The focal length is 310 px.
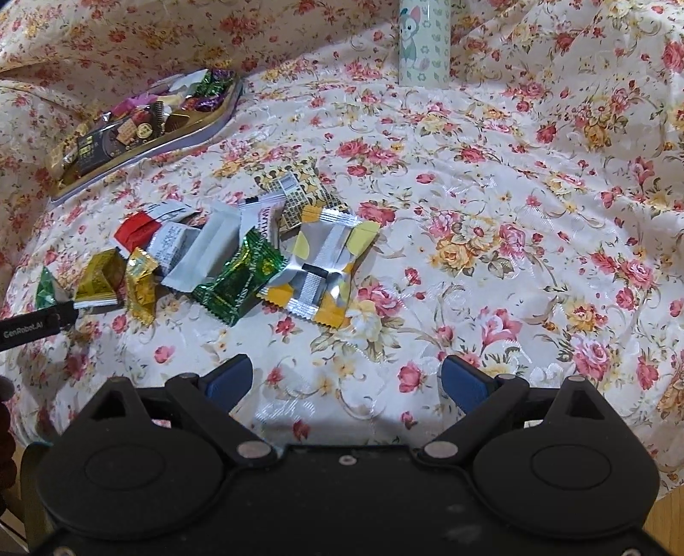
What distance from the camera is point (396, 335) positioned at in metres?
0.17

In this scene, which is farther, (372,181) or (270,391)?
(372,181)

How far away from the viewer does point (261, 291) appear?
0.19m

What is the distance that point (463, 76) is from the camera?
1.090ft

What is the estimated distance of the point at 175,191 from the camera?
27.0 cm

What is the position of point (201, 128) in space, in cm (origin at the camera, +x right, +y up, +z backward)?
(-15.9, 16.3, -28.8)

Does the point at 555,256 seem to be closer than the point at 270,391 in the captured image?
No

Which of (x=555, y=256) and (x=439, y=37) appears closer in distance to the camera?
(x=555, y=256)

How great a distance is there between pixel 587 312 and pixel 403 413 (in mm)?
136

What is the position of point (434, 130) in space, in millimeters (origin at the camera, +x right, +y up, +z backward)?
(81, 143, -276)

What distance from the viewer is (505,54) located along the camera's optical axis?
0.27 metres

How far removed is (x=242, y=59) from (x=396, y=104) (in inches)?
10.57

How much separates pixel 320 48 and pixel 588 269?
1.435 ft

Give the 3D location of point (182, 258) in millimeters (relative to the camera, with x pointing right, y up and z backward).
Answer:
(-113, 15, -196)

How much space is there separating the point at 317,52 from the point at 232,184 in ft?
0.90

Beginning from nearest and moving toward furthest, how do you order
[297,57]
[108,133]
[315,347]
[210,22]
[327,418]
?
[327,418] < [315,347] < [108,133] < [210,22] < [297,57]

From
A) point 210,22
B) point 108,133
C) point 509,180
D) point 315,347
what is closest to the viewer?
point 315,347

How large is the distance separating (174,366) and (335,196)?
0.17 metres

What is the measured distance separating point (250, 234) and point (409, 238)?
10.3 cm

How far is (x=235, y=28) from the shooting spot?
319mm

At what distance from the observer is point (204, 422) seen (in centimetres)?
6.2

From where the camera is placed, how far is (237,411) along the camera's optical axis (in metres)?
0.15

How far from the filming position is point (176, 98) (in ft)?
1.00
